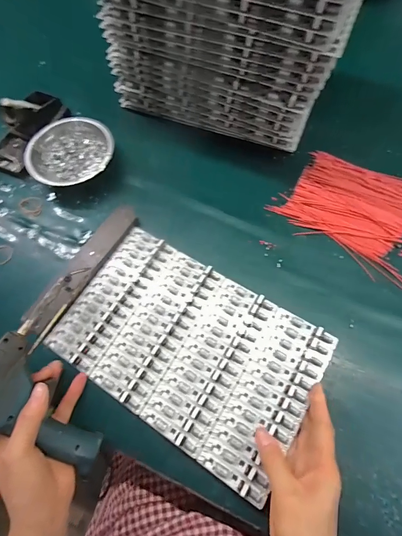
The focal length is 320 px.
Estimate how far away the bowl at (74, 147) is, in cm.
49.3
